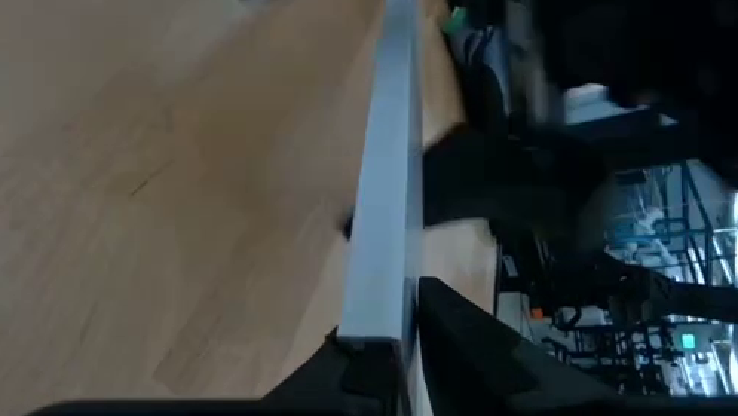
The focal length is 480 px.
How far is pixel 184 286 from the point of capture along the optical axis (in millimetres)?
127

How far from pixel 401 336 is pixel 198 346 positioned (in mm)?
76

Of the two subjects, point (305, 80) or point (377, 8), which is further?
point (377, 8)

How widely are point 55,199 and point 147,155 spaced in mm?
27

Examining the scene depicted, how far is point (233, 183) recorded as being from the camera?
0.150m

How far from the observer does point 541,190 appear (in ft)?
0.563

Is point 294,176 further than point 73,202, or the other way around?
point 294,176

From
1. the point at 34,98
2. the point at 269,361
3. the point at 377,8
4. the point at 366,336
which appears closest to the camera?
the point at 366,336

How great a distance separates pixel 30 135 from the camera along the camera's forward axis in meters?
0.097

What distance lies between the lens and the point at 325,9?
22.6cm

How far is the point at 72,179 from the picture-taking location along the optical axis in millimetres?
103

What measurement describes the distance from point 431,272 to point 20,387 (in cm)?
24.2

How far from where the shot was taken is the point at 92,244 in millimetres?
106

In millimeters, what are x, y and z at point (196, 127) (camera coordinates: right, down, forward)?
(-50, -23, 140)

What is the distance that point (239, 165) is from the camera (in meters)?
0.154

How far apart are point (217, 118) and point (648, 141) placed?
15.1 centimetres

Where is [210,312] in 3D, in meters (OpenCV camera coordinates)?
(-0.044, 0.029, 0.133)

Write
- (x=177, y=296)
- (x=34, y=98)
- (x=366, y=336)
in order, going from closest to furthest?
(x=366, y=336) → (x=34, y=98) → (x=177, y=296)

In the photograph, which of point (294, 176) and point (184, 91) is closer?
point (184, 91)

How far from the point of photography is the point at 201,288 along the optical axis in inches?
5.19

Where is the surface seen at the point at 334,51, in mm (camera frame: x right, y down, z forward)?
(-16, -74, 227)

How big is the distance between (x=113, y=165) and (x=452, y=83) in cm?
35.8

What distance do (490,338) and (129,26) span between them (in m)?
0.115
